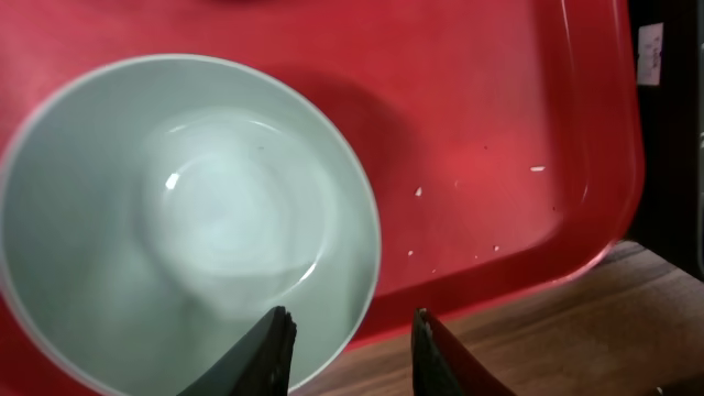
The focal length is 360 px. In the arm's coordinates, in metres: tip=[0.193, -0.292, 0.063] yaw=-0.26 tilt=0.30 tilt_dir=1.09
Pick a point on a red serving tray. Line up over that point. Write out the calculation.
Red serving tray: pixel (473, 89)
Going straight down, the gripper lands at: (342, 262)
Gap right in the picture ≈ 0.059 m
Gap up in the picture ≈ 0.071 m
Picture right, in the arm's axes = (cos(yaw), sin(yaw)) = (cos(-0.26), sin(-0.26)) = (0.966, -0.257)
Picture up, in the arm's axes = (-sin(yaw), cos(yaw)) = (0.257, 0.966)
Move = gap right * picture right + gap up * picture up = 0.059 * (0.966, -0.257) + 0.071 * (0.257, 0.966) = (0.075, 0.053) m
Goal = tip + move = (0.193, -0.292) + (0.075, 0.053) = (0.268, -0.239) m
Length of the move = sqrt(0.075^2 + 0.053^2) = 0.092 m
Lined up before the move (within 0.02 m)? 0.092 >= 0.02, so no
